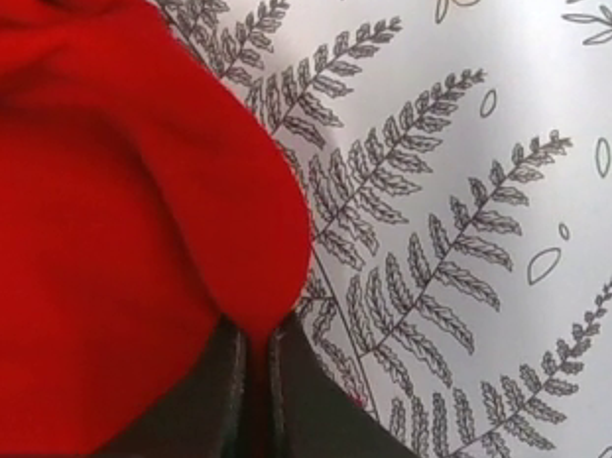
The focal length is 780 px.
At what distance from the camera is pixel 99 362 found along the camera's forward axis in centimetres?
14.3

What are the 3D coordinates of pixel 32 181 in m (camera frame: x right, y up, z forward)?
(-0.048, 0.008, 0.132)

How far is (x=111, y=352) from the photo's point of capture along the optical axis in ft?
0.468

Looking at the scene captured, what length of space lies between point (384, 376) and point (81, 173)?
70 mm

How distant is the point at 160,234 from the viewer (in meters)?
0.136

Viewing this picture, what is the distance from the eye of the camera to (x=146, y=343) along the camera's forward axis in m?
0.143

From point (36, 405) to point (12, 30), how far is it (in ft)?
0.229

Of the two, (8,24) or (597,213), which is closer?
(8,24)

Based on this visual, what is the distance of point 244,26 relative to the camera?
0.480ft

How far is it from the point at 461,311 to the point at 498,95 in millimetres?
41

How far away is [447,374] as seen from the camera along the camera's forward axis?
15.2cm

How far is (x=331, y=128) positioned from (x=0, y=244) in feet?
0.211

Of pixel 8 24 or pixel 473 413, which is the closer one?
pixel 8 24

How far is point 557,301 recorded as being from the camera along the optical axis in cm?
14.8

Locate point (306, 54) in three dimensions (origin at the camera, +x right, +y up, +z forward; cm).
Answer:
(0.0, 3.3, 14.6)

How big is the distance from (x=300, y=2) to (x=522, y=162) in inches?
2.00

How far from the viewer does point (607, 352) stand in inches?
5.83

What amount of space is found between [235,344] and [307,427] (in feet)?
0.116

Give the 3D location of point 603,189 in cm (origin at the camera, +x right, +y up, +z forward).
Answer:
(5.4, 0.7, 14.4)

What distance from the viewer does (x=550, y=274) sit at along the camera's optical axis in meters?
0.147
